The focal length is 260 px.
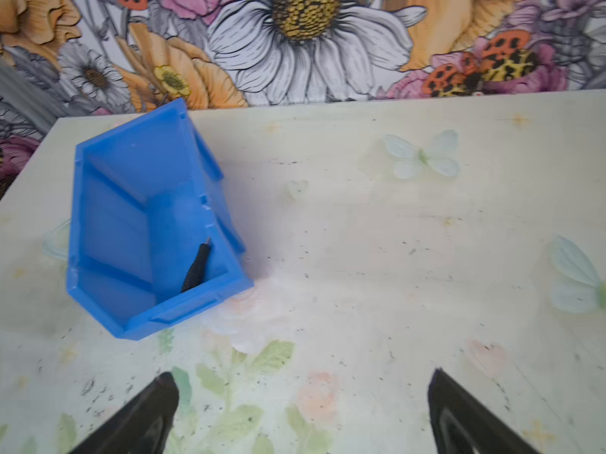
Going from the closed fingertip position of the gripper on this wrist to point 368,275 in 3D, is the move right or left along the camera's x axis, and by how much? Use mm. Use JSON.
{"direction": "right", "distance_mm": 81}

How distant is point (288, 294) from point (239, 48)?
0.380 meters

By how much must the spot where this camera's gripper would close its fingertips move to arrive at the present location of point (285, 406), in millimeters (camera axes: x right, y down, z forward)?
(-17, 124, 170)

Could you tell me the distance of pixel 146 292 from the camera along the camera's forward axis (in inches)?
12.91

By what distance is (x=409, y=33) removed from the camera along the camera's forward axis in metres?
0.374

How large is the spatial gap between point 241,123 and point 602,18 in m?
0.508

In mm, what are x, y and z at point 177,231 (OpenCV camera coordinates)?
(-190, 8, 383)

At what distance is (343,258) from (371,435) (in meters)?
0.174

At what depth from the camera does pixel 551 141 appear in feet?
1.142

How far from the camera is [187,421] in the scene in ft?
0.888

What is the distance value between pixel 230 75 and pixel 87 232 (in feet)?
1.126

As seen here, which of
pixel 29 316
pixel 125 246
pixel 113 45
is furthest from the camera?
pixel 113 45

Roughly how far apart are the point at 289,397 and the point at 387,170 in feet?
0.988

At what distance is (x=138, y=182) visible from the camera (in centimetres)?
39.7

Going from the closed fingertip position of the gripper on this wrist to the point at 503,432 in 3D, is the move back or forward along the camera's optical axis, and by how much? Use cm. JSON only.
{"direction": "back", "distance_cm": 3.1}

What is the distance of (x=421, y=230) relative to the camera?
1.059ft

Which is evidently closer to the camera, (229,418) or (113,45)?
(229,418)

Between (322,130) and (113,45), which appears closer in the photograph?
(322,130)

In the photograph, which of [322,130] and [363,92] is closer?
[322,130]

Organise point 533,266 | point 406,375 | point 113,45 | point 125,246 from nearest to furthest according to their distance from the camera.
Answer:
point 406,375
point 533,266
point 125,246
point 113,45

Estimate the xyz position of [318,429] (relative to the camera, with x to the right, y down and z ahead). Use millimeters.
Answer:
(15, 192, 249)

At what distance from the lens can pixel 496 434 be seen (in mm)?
60

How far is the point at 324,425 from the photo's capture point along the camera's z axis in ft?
0.819

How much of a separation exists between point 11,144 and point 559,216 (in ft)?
3.217

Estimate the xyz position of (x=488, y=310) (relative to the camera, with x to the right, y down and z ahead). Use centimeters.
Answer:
(19.9, 8.4, 27.1)

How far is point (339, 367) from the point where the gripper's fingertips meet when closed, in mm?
203

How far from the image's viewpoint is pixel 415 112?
412 millimetres
